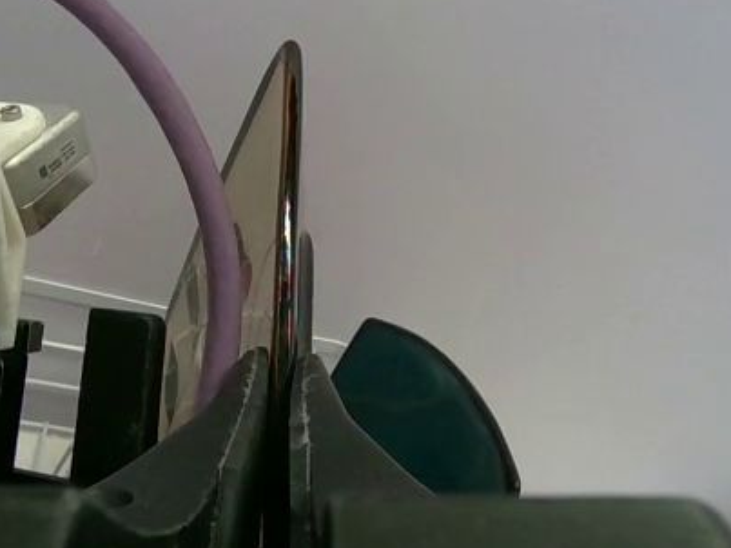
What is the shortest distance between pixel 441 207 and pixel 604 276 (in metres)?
0.13

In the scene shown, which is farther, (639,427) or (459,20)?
(639,427)

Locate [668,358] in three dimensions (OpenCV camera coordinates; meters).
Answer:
(0.217, 0.061, 0.526)

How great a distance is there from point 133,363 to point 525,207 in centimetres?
29.1

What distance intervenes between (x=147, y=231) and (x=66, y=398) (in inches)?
4.95

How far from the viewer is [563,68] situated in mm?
389

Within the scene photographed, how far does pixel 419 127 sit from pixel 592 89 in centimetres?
9.7

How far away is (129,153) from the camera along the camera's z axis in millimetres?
366

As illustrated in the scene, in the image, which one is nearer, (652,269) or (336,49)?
(336,49)

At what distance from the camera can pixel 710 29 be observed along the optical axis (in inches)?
15.45

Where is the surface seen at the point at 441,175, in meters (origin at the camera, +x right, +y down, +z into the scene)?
(0.043, -0.056, 0.411)

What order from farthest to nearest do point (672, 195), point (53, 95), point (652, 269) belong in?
point (652, 269) > point (672, 195) > point (53, 95)

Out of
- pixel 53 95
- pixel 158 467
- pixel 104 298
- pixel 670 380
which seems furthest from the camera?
pixel 670 380

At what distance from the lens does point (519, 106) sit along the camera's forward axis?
397mm

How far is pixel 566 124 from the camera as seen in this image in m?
0.41

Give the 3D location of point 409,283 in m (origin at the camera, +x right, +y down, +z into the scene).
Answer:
(0.026, 0.006, 0.450)

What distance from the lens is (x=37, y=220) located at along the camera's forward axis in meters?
0.19

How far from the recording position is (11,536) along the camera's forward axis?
3.1 cm

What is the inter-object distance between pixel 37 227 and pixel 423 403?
0.19 meters

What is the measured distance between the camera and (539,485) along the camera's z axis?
573mm

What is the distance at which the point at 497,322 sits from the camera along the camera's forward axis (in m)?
0.48

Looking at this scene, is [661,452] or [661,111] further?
[661,452]

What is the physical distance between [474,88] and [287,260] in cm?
27.6
